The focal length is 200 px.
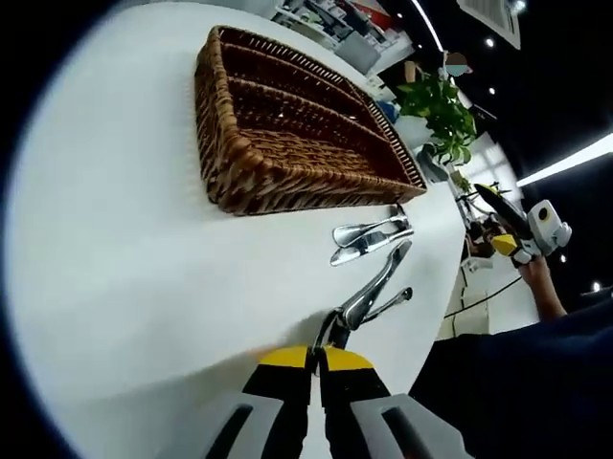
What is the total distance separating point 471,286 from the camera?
3.261 metres

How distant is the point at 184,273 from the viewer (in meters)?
0.088

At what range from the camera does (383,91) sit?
24.64 inches

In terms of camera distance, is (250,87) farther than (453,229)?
No

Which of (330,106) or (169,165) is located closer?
(169,165)

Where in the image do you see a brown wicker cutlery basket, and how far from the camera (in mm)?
(251, 183), 92 mm

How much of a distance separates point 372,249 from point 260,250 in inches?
5.05

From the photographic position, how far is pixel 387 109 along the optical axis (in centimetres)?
60.9

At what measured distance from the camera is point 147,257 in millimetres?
76

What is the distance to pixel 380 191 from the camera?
0.646ft

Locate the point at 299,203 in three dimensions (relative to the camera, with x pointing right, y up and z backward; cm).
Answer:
(-1.3, 3.2, -14.2)

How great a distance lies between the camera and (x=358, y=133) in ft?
0.713

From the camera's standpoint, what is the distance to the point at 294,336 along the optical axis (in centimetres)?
12.0

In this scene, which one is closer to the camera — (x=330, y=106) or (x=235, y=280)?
(x=235, y=280)

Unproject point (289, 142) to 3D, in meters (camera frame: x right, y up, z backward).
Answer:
(-0.027, 0.101, -0.174)

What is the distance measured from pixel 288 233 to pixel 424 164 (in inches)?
28.24

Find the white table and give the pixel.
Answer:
(124, 287)

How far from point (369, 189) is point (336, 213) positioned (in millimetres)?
38

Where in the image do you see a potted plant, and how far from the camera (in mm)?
(439, 105), 441 mm

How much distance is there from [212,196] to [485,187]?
0.398 metres
